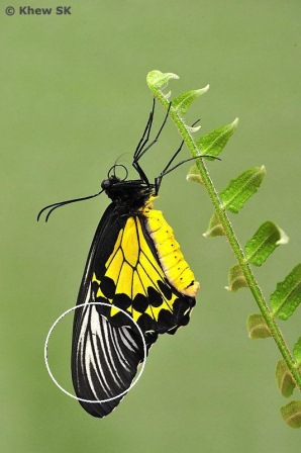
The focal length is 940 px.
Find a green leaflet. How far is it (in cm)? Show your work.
Pixel: (241, 188)
Endpoints: (223, 206), (264, 166)
Span in the image = √((264 − 223)² + (206 − 166)²) = 57 px
Real span ≈ 2.0 cm
Depth = focal length × real span / span in the image = 940 × 2.0 / 57 = 33.0 cm
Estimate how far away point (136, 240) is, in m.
0.395
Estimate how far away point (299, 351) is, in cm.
32.5
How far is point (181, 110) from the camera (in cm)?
33.3
